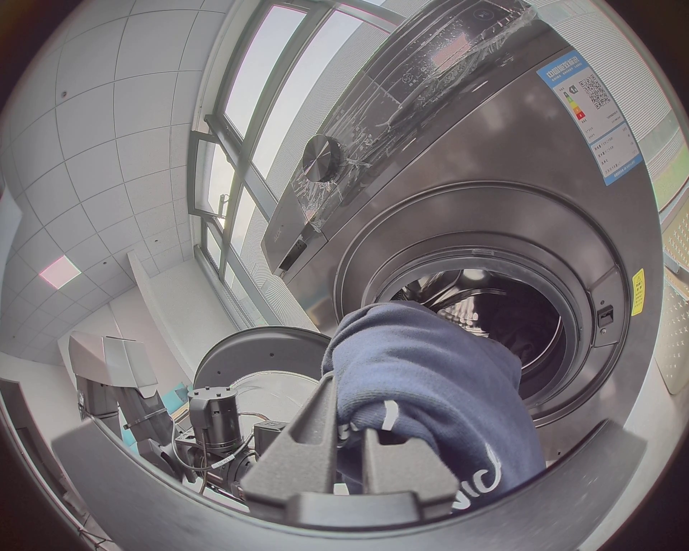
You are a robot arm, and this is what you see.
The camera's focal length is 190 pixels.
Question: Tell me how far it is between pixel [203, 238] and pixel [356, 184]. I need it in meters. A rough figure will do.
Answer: 4.11 meters

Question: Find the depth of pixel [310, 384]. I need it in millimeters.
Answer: 319 millimeters

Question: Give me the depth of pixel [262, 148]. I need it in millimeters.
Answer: 1313 millimeters

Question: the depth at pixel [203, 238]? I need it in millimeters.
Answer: 3118 millimeters

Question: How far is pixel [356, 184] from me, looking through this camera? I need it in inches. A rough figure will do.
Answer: 8 inches

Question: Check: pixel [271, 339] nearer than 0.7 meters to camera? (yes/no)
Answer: yes

